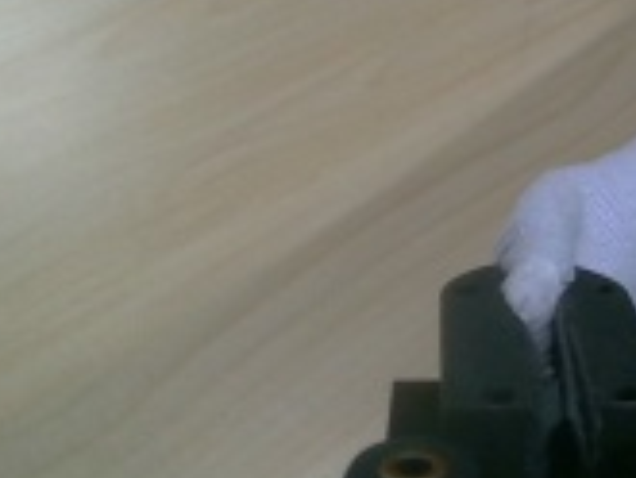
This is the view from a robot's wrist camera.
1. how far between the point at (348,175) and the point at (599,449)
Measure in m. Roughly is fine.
The distance is about 0.22 meters.
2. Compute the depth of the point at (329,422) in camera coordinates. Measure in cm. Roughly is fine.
The depth is 23 centimeters.
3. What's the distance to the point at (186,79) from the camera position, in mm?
Roughly 311 millimeters.
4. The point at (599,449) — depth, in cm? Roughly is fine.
I'd estimate 7 centimeters.
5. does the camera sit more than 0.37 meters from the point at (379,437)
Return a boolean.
false
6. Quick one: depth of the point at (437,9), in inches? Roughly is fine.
It's about 14 inches away.
